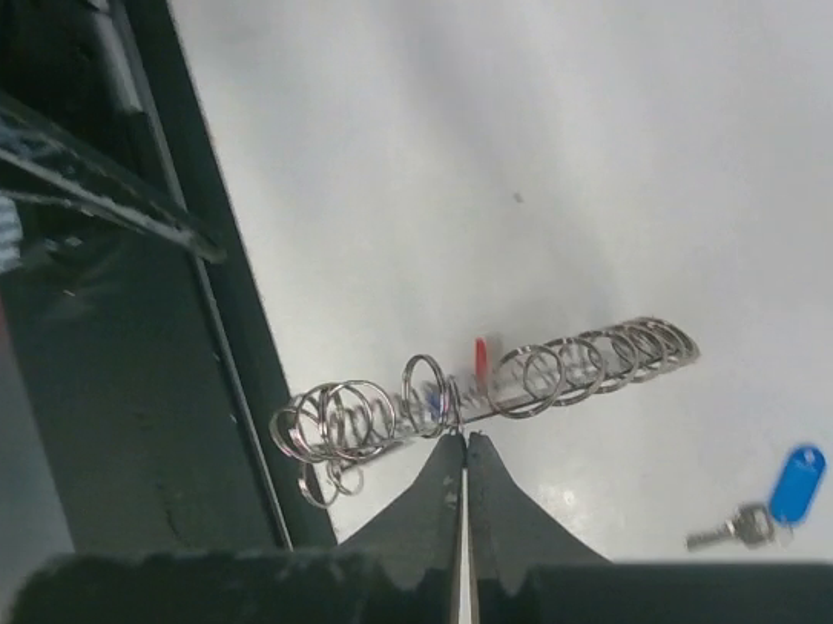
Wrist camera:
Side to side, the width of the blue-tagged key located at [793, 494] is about 2cm.
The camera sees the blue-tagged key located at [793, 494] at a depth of 34cm.
